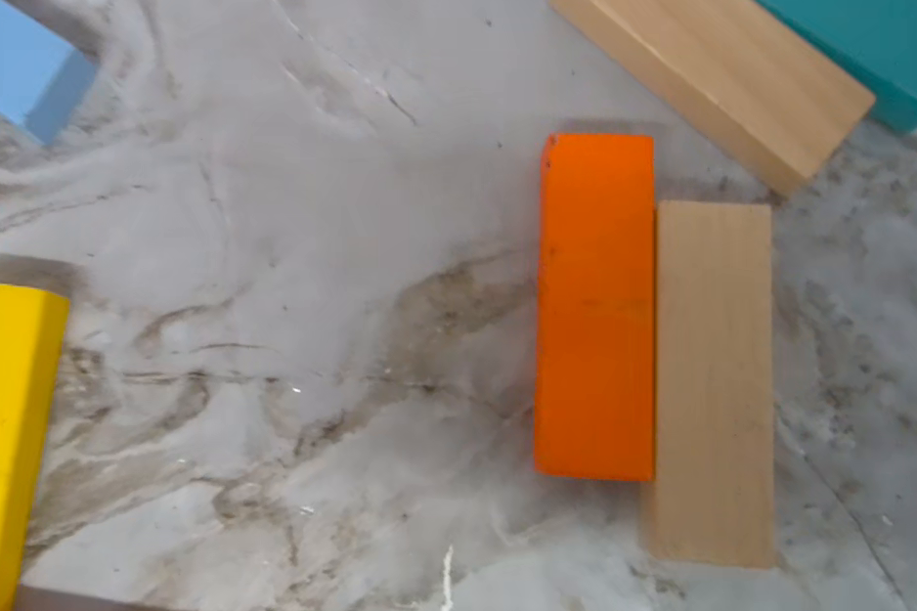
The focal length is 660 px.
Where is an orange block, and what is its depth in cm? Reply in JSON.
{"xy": [593, 306], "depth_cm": 17.9}
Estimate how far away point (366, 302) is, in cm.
19.8
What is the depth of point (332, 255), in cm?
20.1
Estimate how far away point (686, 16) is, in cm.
18.6
